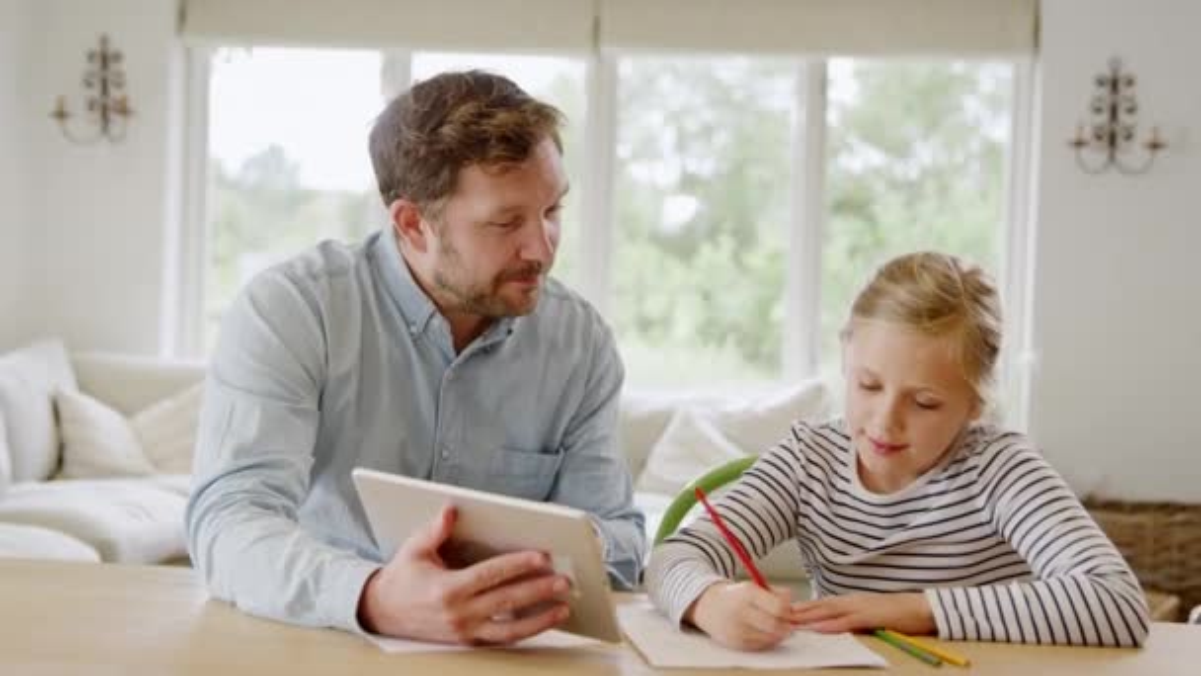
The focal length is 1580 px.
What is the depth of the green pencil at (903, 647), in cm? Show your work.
Edges: (875, 629), (941, 665)
Real size across the view ≈ 7.1 cm
Apparent size = sqrt((941 - 875)^2 + (665 - 629)^2) = 75 px
Distance from the camera = focal length * real size / apparent size = 1580 * 7.1 / 75 = 149.6 cm
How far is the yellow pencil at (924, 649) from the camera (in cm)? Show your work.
Edges: (876, 633), (970, 663)
Real size across the view ≈ 9.1 cm
Apparent size = sqrt((970 - 876)^2 + (663 - 633)^2) = 99 px
Distance from the camera = focal length * real size / apparent size = 1580 * 9.1 / 99 = 145.2 cm
